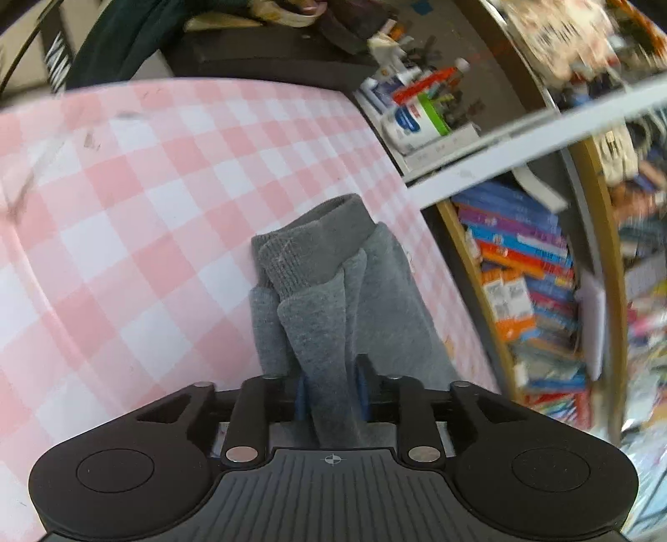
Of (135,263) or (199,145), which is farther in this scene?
(199,145)

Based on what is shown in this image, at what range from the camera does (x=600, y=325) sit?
420 millimetres

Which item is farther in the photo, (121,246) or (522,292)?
(522,292)

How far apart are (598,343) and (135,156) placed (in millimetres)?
711

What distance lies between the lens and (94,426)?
0.266 feet

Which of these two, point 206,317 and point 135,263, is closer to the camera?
point 135,263

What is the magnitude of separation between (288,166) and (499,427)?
22.7 centimetres

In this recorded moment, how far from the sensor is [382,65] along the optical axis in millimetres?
481

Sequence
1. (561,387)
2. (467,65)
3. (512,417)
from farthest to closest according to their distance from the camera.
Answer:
(561,387), (467,65), (512,417)

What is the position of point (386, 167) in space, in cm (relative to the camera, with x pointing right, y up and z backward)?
(7.7, 17.6, -42.9)

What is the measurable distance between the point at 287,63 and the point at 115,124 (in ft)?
0.65

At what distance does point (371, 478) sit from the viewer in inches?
2.07

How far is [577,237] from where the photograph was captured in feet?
1.64

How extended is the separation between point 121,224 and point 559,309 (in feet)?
2.35

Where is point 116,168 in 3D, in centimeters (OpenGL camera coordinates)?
(-10.6, 5.8, -11.6)

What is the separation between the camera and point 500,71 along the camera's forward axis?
1.661 feet

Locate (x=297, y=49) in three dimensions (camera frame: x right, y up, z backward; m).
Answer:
(-0.038, 0.249, -0.254)

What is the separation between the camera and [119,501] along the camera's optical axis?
37mm

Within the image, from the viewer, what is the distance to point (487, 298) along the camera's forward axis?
53.2 centimetres

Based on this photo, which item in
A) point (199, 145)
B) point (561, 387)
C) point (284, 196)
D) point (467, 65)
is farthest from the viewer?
point (561, 387)

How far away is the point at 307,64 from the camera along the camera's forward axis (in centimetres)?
27.1

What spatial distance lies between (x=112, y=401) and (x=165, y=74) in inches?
10.14

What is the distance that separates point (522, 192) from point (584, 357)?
397mm
